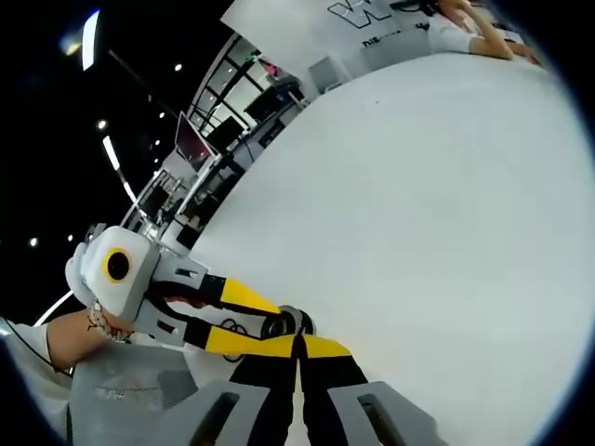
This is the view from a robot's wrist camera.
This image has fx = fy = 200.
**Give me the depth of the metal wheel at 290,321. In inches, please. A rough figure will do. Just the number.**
5

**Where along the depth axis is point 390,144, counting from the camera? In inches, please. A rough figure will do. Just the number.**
8

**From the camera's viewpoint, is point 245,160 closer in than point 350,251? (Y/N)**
N

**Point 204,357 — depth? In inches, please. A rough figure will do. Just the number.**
8

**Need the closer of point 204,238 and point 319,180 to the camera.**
point 319,180

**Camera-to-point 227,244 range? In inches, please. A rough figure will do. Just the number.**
14

